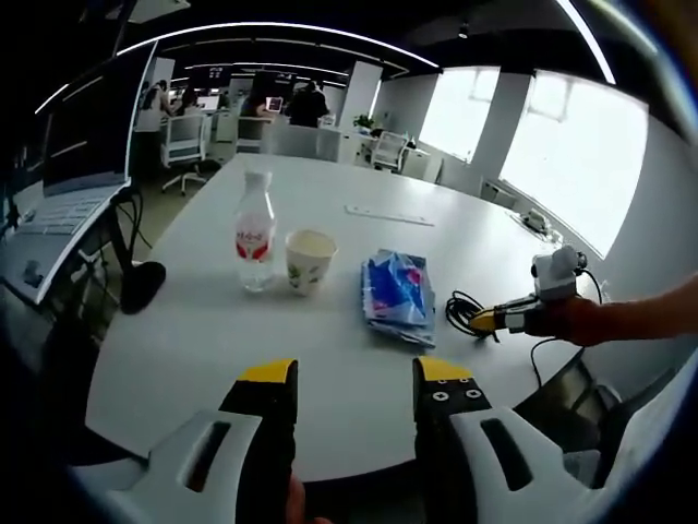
Input: For this image, determine the depth of the spot at pixel 486,169.
(A) 196 in (B) 55 in (C) 104 in
Output: C
Input: 21 in: is the blue plastic packet at 396,292 farther than that from the camera?
(A) Yes (B) No
Output: B
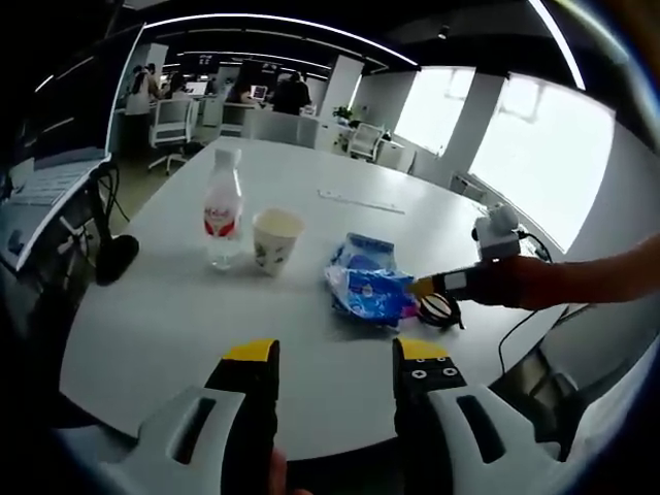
Input: For this image, determine the depth of the blue plastic packet at 364,283.
(A) 13 in (B) 27 in (C) 58 in (D) 122 in
Output: A
Input: 10 in: is the spot at pixel 331,219 farther than that from the camera?
(A) No (B) Yes
Output: B
